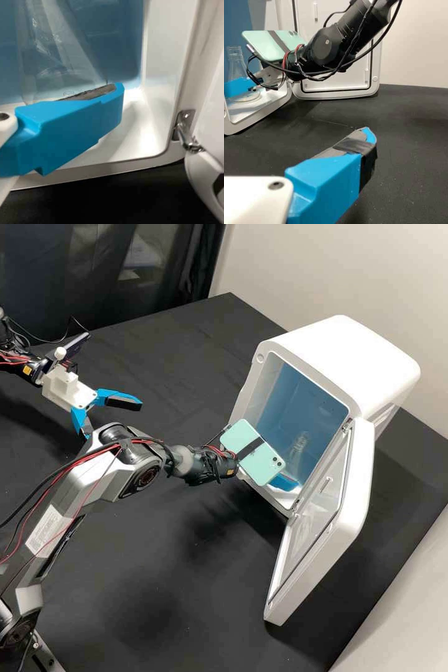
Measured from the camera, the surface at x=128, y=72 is 23.6 centimetres away.
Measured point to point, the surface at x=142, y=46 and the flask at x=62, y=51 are 7.1 centimetres apart.
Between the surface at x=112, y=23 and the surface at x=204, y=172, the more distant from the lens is the surface at x=112, y=23.
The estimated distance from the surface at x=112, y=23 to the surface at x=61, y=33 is 15.0 centimetres.
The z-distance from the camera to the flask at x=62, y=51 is 16.2 centimetres.
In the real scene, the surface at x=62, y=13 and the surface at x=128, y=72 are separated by 10.9 centimetres, point to point.
